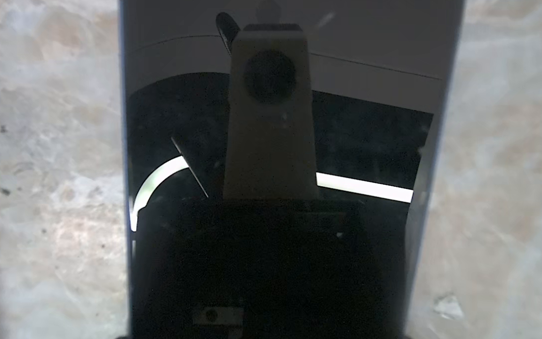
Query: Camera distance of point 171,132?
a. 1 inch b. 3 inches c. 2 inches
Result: b
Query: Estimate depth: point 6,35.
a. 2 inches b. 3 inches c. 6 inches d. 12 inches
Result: b
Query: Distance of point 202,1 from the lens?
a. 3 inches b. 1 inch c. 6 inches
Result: a
